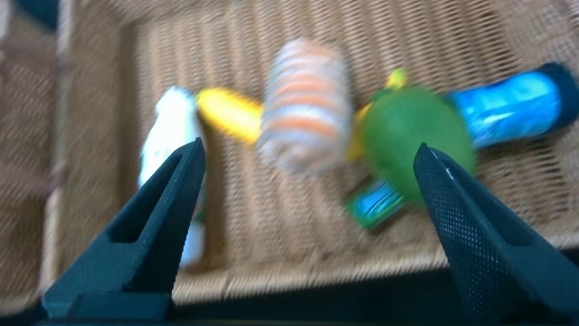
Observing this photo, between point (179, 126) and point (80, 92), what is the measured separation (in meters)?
0.098

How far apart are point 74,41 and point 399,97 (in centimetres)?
28.4

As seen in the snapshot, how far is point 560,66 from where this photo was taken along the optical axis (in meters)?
0.208

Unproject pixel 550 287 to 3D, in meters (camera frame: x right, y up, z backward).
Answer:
(0.059, -0.027, -0.066)

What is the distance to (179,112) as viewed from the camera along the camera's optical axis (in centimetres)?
25.3

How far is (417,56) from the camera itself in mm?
273

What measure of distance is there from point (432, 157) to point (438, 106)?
94 mm

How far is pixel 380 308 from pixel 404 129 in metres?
0.141

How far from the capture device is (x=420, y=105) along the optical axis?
189 mm

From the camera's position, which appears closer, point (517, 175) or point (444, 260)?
point (444, 260)

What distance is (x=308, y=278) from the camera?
18.1cm

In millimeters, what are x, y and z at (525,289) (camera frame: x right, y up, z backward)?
(54, -28, -66)

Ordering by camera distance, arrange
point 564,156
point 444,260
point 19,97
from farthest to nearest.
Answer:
point 19,97 → point 564,156 → point 444,260

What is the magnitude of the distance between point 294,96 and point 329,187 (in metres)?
0.097

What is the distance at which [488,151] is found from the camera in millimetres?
242

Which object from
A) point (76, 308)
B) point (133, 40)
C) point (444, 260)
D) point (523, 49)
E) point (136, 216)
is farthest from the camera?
point (133, 40)

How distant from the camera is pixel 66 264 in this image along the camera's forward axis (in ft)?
0.710

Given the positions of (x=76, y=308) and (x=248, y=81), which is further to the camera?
(x=248, y=81)

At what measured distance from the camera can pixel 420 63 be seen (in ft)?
0.890

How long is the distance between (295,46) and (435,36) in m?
0.140

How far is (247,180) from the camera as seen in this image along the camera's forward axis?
0.269 metres

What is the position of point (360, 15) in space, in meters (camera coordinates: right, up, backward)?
(0.073, 0.149, -0.291)

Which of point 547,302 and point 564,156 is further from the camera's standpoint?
point 564,156
